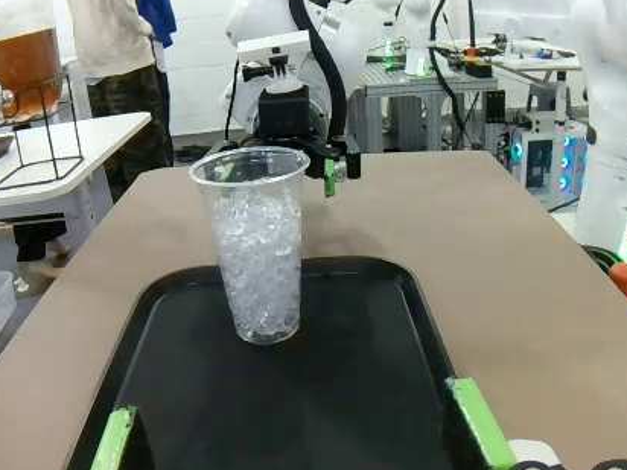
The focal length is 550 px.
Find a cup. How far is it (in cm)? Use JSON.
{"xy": [256, 242], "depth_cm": 40.8}
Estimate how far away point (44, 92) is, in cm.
87.7
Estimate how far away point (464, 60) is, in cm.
238.1
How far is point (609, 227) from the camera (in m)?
0.718
